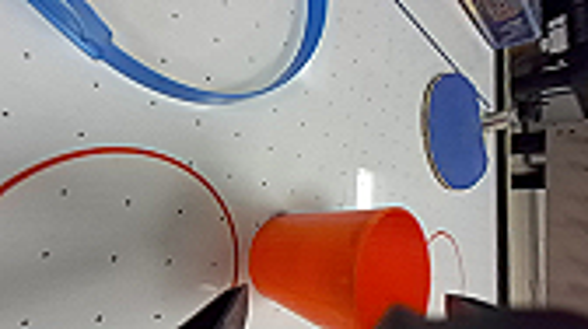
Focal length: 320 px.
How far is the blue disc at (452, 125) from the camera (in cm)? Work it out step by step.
Real size ~ 13.6 cm
Endpoints: (445, 74), (461, 185)
Size in the image = sqrt((461 - 445)**2 + (185 - 74)**2) = 112 px
Depth = focal length * real size / size in the image = 320 * 13.6 / 112 = 38.9 cm
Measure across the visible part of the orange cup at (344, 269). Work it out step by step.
Real size ~ 9.5 cm
Endpoints: (254, 276), (428, 264)
Size in the image = sqrt((428 - 254)**2 + (276 - 264)**2) = 174 px
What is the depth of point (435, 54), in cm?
39.1
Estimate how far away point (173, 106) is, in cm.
16.7
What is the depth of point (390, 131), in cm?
30.6
